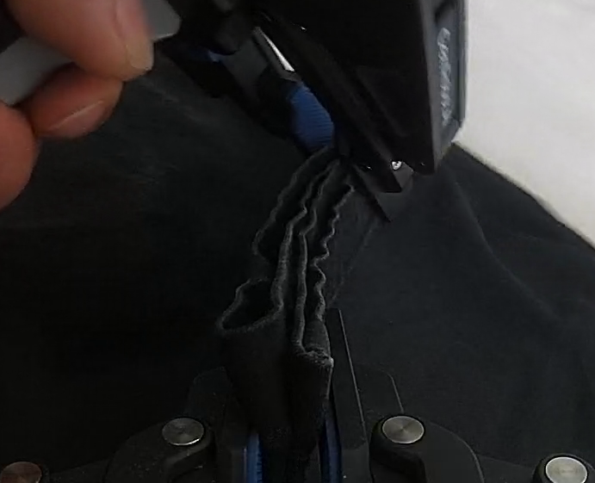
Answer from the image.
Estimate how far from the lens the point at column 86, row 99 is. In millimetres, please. 81 mm
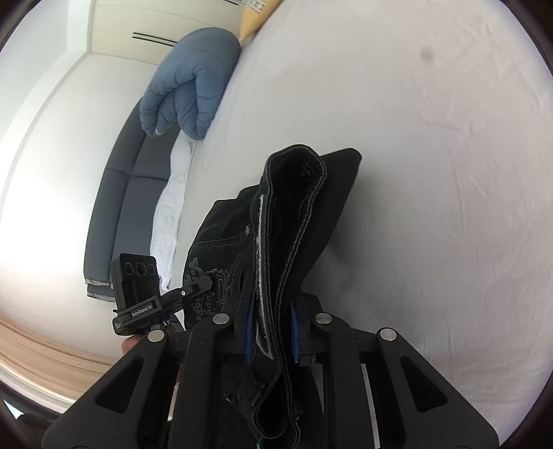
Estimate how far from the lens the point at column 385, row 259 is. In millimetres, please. 142 mm
